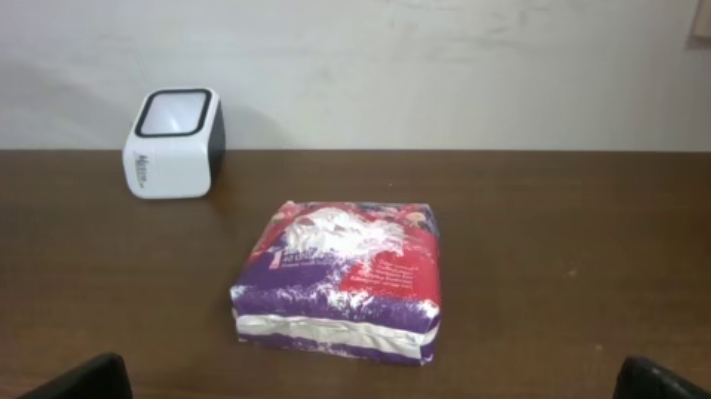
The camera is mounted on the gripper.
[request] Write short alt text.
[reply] A shiny purple and red package and a small white and black device sit on a dark brown surface.
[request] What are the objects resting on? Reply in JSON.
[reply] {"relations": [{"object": "white and black device", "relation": "on", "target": "brown wooden surface"}, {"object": "purple and red package", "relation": "on", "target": "brown wooden surface"}]}
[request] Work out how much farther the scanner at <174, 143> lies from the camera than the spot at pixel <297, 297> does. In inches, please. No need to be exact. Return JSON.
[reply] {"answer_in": 8}
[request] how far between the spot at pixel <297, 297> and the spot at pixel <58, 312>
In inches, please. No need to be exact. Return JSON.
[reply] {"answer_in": 8}
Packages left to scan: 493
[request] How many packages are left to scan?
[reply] 493 packages
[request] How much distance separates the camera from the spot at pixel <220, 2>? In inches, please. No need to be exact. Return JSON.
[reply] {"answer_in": 22}
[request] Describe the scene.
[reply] A glossy purple and red package lies near the middle of a dark brown wooden surface, with a boxy white and black device behind it to the left. A plain pale wall is in the background, and dark gripper tips show at the lower left and right edges.
